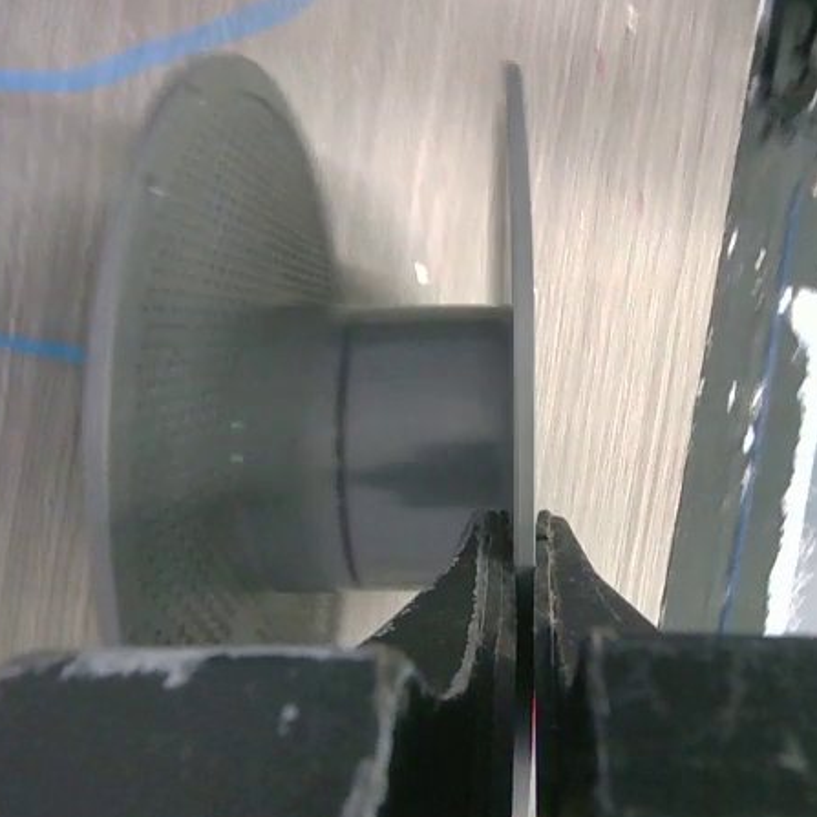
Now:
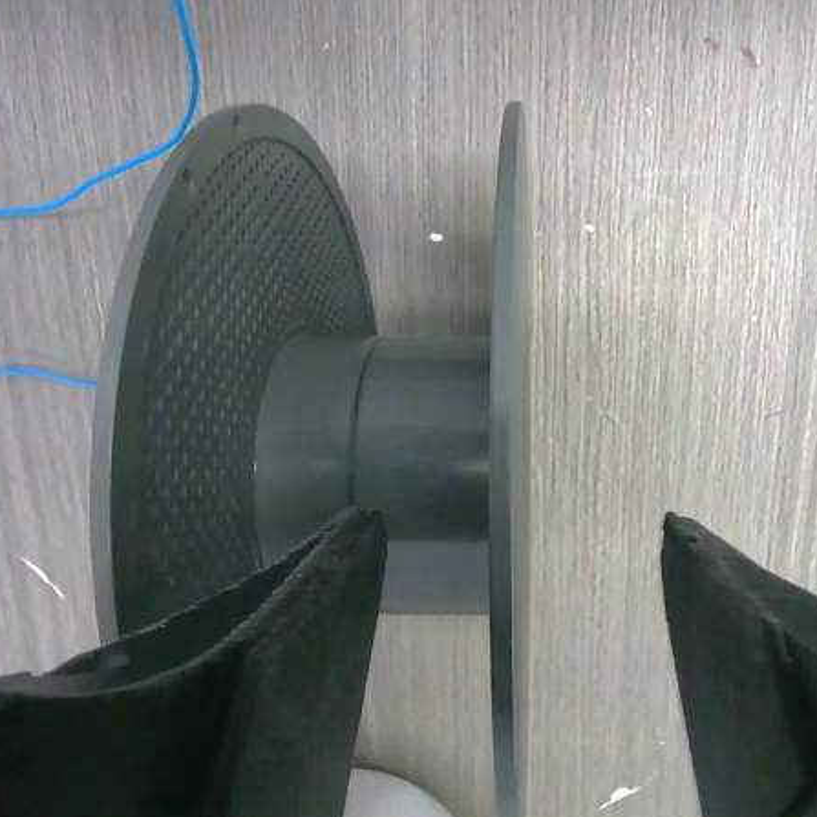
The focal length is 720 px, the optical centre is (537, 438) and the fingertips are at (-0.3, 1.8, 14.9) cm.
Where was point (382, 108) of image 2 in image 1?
[395, 143]
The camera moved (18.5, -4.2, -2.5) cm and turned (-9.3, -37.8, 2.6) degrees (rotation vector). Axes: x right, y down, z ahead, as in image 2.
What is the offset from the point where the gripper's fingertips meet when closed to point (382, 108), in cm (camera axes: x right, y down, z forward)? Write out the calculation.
Match in image 1: (395, 143)
Lens distortion: small
With the camera's turn undone = (395, 143) rotated by (9.3, 37.8, -2.6) degrees = (889, -49)
Parallax in x = 889 − 382 = 507 px
Pixels from centre = 889 − 537 = 352 px
Depth = (focal length × move right − pixels from centre × move ahead) ÷ parallax = (720 × 18.5 − 352 × (-2.5)) ÷ 507 = (13320 − (-880)) ÷ 507 = 14200 ÷ 507 = 28.0 cm
Right of the camera ≈ -6.1 cm
Down from the camera ≈ -13.0 cm
Offset = (right, down, depth) − fingertips = (-6.1, -13.0, 28.0) − (-0.3, 1.8, 14.9) = (-5.8, -14.8, 13.1) cm
Is that point where the fingertips would close? no
